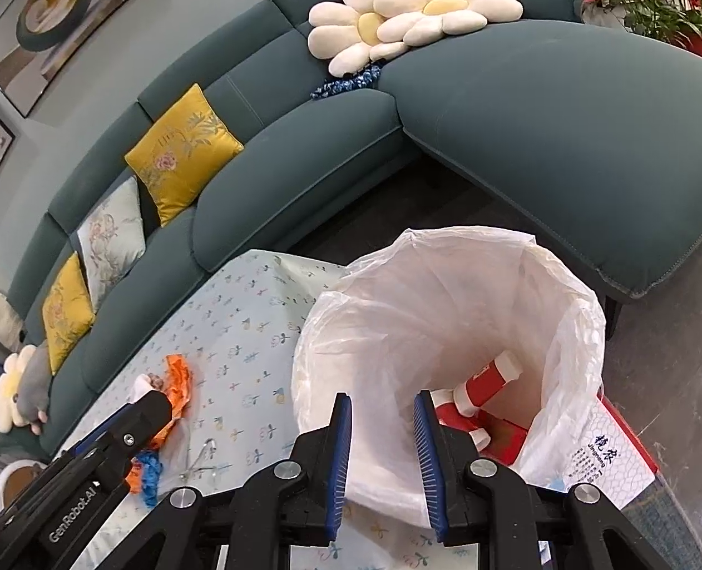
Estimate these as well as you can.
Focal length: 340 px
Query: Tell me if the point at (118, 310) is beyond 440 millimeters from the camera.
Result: Yes.
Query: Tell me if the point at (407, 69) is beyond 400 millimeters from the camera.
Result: Yes.
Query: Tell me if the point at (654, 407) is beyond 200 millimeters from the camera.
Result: Yes.
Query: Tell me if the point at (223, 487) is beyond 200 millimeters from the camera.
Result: Yes.
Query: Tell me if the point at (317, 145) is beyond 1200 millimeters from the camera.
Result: No.
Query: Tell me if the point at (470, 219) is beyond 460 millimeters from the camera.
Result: Yes.
